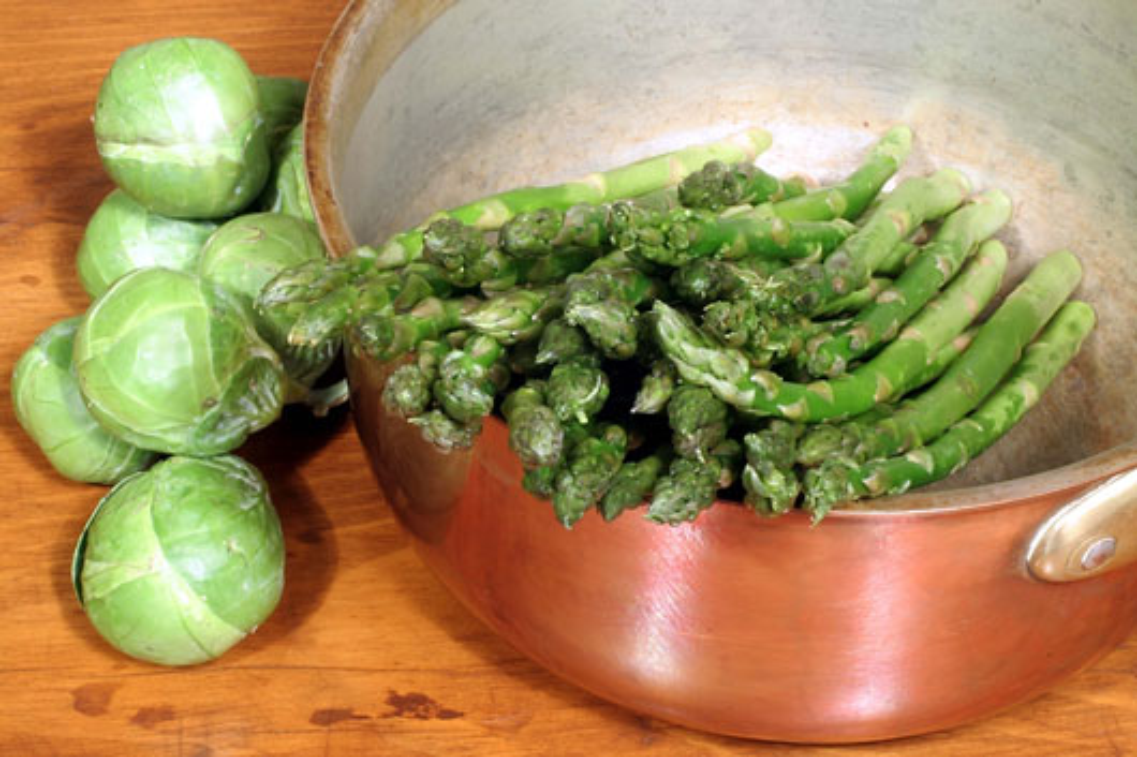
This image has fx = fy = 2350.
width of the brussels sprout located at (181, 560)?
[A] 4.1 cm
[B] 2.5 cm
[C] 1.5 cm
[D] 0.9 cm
A
